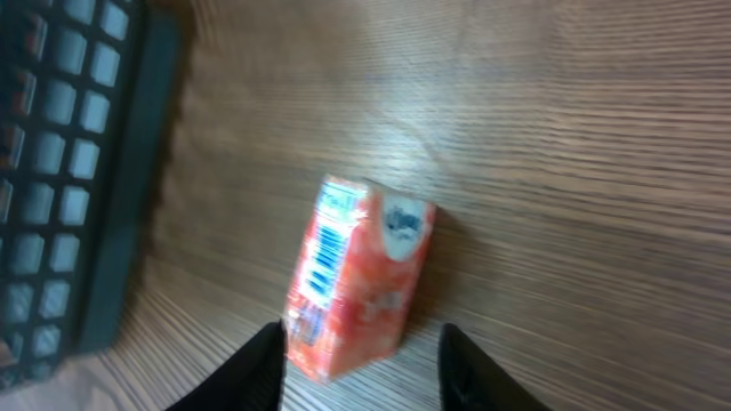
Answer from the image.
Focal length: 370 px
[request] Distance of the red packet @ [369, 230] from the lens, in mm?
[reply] 131 millimeters
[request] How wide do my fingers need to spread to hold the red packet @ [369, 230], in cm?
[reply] 5.1 centimeters
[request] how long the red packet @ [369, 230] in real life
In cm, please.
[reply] 7.3 centimeters
